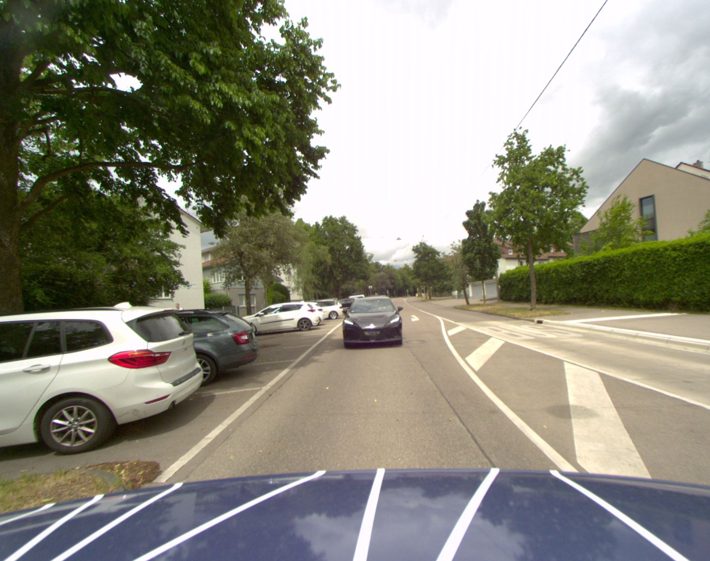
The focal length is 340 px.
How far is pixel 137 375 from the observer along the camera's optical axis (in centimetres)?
412

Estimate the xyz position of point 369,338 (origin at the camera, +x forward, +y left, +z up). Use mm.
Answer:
(9542, -467, -1648)

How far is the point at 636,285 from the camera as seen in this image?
14.7 metres

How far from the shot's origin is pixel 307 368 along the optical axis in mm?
8132

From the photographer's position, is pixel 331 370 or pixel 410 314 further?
pixel 410 314

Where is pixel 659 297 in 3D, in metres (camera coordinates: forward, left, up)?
(13.34, -13.09, -0.70)

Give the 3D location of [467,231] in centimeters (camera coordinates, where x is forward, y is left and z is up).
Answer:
(2594, -898, 382)

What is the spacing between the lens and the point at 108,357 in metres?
4.01

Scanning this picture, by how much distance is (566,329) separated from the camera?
473 inches

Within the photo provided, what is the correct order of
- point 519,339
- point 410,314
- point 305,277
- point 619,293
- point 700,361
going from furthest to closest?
point 305,277, point 410,314, point 619,293, point 519,339, point 700,361

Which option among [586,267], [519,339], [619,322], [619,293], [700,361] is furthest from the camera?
[586,267]

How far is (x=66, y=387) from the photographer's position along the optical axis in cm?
383

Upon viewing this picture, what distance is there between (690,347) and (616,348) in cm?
141

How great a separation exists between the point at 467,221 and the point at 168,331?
24067mm

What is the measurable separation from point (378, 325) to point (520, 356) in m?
4.19

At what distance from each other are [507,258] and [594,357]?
185ft

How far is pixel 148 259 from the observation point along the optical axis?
752 inches

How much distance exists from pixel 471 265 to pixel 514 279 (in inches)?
221

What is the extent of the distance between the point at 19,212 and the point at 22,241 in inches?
28.5

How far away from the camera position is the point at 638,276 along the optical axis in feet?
47.8

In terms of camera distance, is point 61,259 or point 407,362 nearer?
point 407,362

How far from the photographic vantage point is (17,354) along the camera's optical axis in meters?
3.93

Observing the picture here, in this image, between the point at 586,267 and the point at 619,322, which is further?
the point at 586,267
